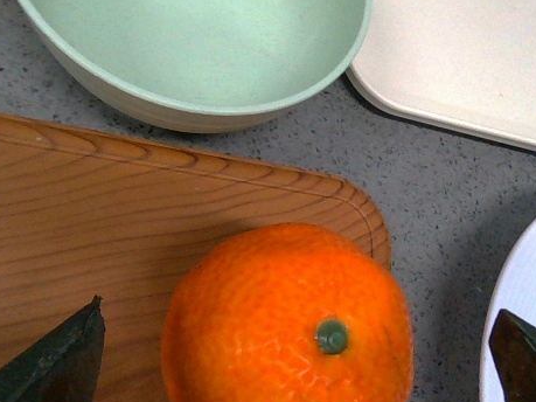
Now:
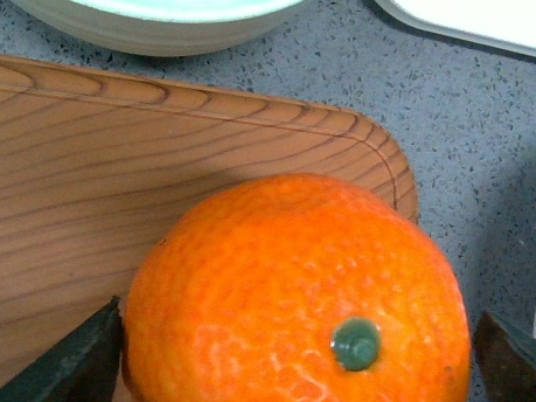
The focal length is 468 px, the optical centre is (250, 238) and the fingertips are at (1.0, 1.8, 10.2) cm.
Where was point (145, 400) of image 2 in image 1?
[185, 372]
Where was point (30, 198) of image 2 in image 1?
[89, 235]
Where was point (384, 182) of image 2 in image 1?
[363, 234]
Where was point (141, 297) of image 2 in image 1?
[184, 302]
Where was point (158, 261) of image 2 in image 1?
[197, 278]
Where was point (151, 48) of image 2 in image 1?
[183, 127]
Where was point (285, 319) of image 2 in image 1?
[285, 316]
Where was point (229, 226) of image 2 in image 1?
[249, 255]
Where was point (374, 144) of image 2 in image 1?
[355, 204]
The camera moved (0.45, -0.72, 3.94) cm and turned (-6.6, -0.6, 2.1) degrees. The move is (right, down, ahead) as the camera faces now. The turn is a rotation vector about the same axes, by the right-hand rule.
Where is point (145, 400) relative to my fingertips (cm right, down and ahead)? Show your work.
Match in image 1: (185, 372)
Lens distortion: small
With the camera's turn undone = (185, 372) rotated by (6.6, 0.6, -2.1) degrees = (195, 317)
Shift in y = 317 - 400 = -83 px
Pixels from centre = 317 - 238 = 79 px
Depth = (focal length × move down - pixels from centre × move ahead) / shift = (468 × (-0.72) - 79 × 3.94) / (-83) = (-336.96 - 311.26) / (-83) = -648.22 / (-83) = 7.8 cm
Right of the camera = (x - centre x) × depth / focal length = (145 - 250) × 7.8 / 468 = -1.8 cm
Down from the camera = (y - centre y) × depth / focal length = (400 - 238) × 7.8 / 468 = 2.7 cm
Offset = (right, down, depth) - fingertips = (-1.8, 2.7, 7.8) - (1.0, 1.8, 10.2) = (-2.8, 0.9, -2.4) cm
Would closing now pinch that exact spot? maybe
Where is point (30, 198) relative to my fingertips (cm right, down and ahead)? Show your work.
Match in image 1: (89, 235)
Lens distortion: small
With the camera's turn undone = (89, 235) rotated by (6.6, 0.6, -2.1) degrees = (92, 187)
Shift in x = 92 - 30 = 62 px
Pixels from centre = 92 - 250 = -158 px
Depth = (focal length × move right - pixels from centre × move ahead) / shift = (468 × 0.45 - (-158) × 3.94) / 62 = (210.6 - (-622.52)) / 62 = 833.12 / 62 = 13.4 cm
Right of the camera = (x - centre x) × depth / focal length = (30 - 250) × 13.4 / 468 = -6.3 cm
Down from the camera = (y - centre y) × depth / focal length = (198 - 238) × 13.4 / 468 = -1.1 cm
Offset = (right, down, depth) - fingertips = (-6.3, -1.1, 13.4) - (1.0, 1.8, 10.2) = (-7.3, -2.9, 3.2) cm
Would closing now pinch that exact spot? no
